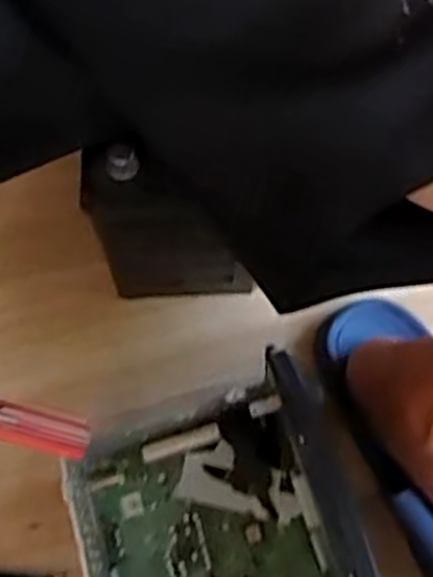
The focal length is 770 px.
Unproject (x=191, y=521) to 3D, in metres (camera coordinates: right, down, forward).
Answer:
(-0.019, 0.168, 0.586)

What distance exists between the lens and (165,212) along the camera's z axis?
517 millimetres

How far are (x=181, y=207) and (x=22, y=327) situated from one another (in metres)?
0.220

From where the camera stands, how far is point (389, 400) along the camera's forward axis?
55.7cm

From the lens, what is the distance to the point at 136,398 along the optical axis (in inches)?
25.30

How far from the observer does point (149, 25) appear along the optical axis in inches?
14.35

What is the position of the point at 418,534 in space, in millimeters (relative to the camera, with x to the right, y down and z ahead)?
(142, 170, 566)

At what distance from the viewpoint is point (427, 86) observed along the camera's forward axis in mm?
324

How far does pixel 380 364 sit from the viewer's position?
22.45 inches

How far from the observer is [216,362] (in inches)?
25.61

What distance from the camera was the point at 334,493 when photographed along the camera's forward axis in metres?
0.595

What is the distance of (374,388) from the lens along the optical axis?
1.879 feet

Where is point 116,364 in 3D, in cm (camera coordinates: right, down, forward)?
(-8.4, 6.2, 65.1)
